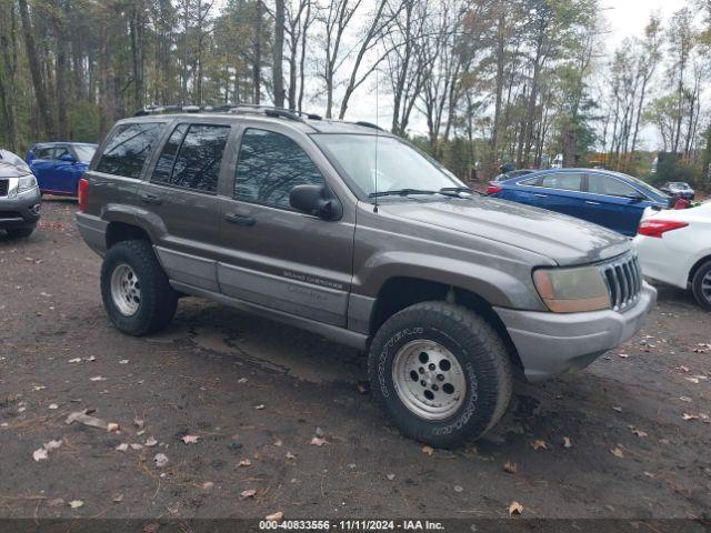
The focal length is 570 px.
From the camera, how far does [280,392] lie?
4.14 meters

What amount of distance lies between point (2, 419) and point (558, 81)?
33.7 m

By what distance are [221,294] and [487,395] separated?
7.51 ft

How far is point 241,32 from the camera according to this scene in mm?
21469

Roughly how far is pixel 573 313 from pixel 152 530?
2.39 metres

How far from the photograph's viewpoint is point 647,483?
3174 mm

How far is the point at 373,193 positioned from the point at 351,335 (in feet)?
3.17

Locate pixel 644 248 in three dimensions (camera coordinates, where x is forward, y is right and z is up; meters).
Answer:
(7.27, 3.71, 0.23)

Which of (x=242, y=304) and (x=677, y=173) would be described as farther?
(x=677, y=173)

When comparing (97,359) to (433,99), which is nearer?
(97,359)

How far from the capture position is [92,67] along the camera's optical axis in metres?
44.4

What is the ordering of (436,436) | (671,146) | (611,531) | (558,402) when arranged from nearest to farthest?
(611,531), (436,436), (558,402), (671,146)

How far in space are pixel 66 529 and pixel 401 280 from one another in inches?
86.8

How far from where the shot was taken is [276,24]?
64.2 ft

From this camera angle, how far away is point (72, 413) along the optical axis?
3.72 m

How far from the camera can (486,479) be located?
10.3 ft

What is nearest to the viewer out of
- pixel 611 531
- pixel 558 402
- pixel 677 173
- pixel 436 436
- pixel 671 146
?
pixel 611 531

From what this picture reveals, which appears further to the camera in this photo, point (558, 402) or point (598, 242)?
point (558, 402)

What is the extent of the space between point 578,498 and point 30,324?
5.01m

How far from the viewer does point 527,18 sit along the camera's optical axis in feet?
96.8

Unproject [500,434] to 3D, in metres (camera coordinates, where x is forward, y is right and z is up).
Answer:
(3.64, 0.93, -1.08)

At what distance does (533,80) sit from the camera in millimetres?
32469

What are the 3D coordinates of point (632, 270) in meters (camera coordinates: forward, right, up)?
(3.74, 1.82, -0.03)
